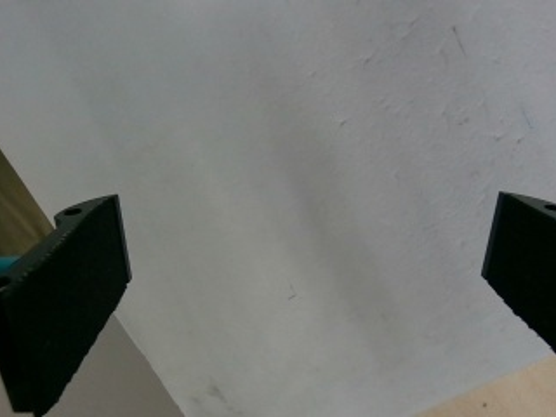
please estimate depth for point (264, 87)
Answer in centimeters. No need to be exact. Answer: Point (264, 87) sits about 19cm away.
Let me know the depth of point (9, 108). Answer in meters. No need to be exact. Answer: It's 0.20m away.
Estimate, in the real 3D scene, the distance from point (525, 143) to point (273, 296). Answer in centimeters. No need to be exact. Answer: Best guess: 16cm.
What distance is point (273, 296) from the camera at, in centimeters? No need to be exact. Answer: 22cm from the camera.
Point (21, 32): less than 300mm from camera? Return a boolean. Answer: True
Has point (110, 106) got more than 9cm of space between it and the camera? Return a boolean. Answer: True
